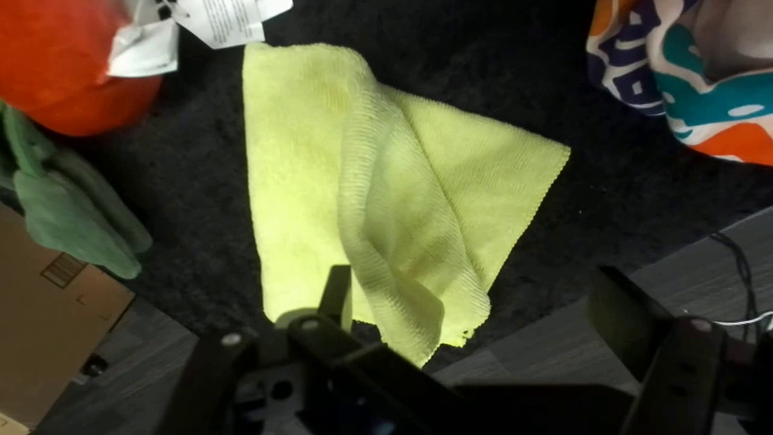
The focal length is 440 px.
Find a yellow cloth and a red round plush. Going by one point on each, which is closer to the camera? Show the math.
Yellow cloth: pixel (401, 183), depth: about 22.0 cm
Red round plush: pixel (57, 32), depth: about 15.0 cm
Comparison: 15.0 < 22.0
Closer to the camera: red round plush
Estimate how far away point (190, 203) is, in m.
0.268
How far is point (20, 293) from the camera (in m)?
0.602
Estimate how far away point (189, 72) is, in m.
0.224
